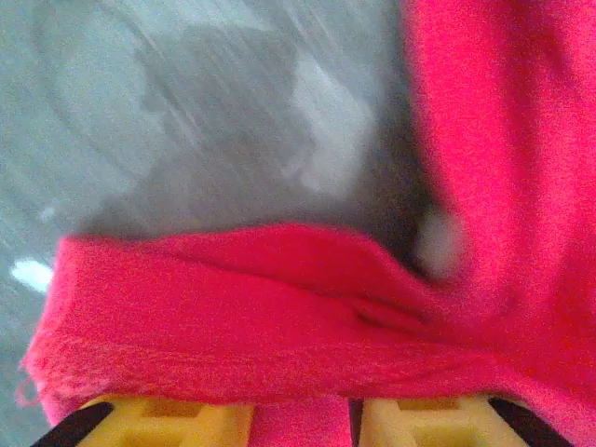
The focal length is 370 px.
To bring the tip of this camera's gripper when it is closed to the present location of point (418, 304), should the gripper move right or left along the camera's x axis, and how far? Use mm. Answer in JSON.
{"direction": "right", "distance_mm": 27}

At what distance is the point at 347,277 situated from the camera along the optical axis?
0.276 ft

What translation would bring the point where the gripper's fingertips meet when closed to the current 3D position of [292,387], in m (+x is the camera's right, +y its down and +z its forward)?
(-0.001, -0.005, -0.026)

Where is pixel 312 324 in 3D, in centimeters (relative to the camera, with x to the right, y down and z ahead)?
(0.4, 2.1, 7.8)

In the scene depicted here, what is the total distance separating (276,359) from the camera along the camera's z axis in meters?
0.07

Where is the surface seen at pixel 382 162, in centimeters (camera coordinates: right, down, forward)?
(2.0, -1.4, 8.3)

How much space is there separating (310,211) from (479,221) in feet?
0.12

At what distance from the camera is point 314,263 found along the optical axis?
0.09 metres

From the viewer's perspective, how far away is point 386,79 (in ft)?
0.25

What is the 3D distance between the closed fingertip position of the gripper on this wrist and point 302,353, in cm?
2.4

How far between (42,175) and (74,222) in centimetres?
1.1

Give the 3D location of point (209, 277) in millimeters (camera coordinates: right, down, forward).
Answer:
(-19, 12, 82)

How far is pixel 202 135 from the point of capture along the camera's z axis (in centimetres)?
7.4

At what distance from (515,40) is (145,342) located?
0.320 ft

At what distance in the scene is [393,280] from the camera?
8.2 centimetres

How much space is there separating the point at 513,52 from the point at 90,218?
3.71 inches

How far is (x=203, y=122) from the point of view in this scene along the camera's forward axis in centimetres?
7.3

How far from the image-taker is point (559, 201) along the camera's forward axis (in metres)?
0.08

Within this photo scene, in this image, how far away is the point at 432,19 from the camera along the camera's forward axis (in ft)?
0.23
